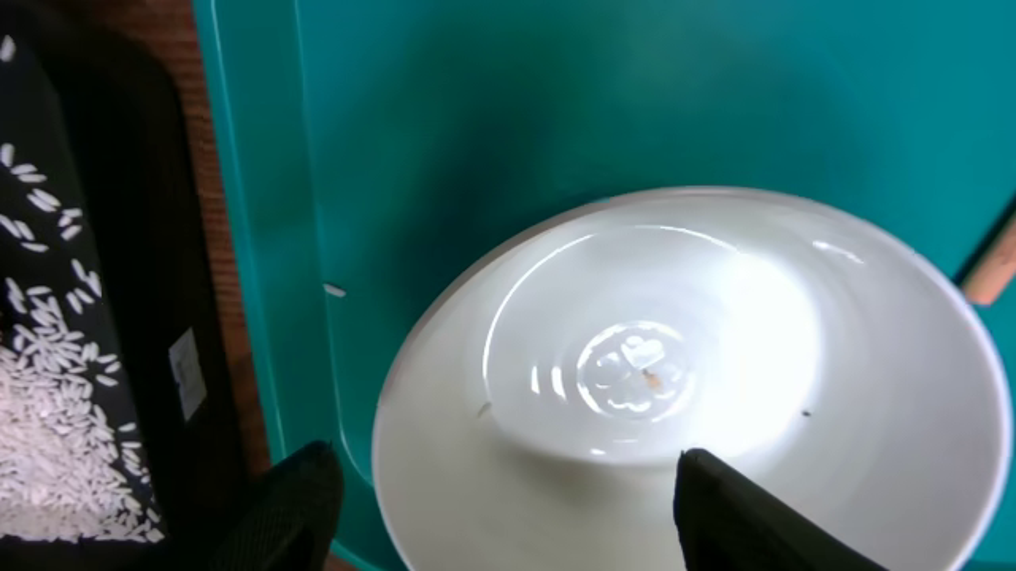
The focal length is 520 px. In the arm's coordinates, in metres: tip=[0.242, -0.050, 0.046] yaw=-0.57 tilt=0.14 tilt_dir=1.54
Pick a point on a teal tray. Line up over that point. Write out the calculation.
Teal tray: at (432, 119)
Going straight down, the gripper lands at: (519, 351)
Offset right in the picture ~ -0.022 m
Offset up in the picture ~ 0.061 m
Picture right, in the arm's axes = (cos(yaw), sin(yaw)) = (cos(-0.57), sin(-0.57)) = (0.842, -0.540)
Picture up, in the arm's axes = (-sin(yaw), cos(yaw)) = (0.540, 0.842)
Move = offset right * picture right + offset up * picture up = -0.022 * (0.842, -0.540) + 0.061 * (0.540, 0.842) = (0.014, 0.063) m
New position = tip + move = (0.242, -0.050) + (0.014, 0.063) = (0.256, 0.013) m
Length of the move = sqrt(0.014**2 + 0.063**2) = 0.065 m
Lined up before moving (within 0.02 m)? 0.065 >= 0.02, so no
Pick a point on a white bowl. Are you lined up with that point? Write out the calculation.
White bowl: at (710, 318)
Going straight down, the gripper lands at: (519, 351)
Offset right in the picture ~ 0.050 m
Offset up in the picture ~ 0.012 m
Picture right, in the arm's axes = (cos(yaw), sin(yaw)) = (cos(-0.57), sin(-0.57)) = (0.842, -0.540)
Picture up, in the arm's axes = (-sin(yaw), cos(yaw)) = (0.540, 0.842)
Move = offset right * picture right + offset up * picture up = 0.050 * (0.842, -0.540) + 0.012 * (0.540, 0.842) = (0.049, -0.017) m
New position = tip + move = (0.242, -0.050) + (0.049, -0.017) = (0.291, -0.067) m
Length of the move = sqrt(0.049**2 + (-0.017)**2) = 0.052 m
Lined up (within 0.02 m)? 0.052 >= 0.02, so no
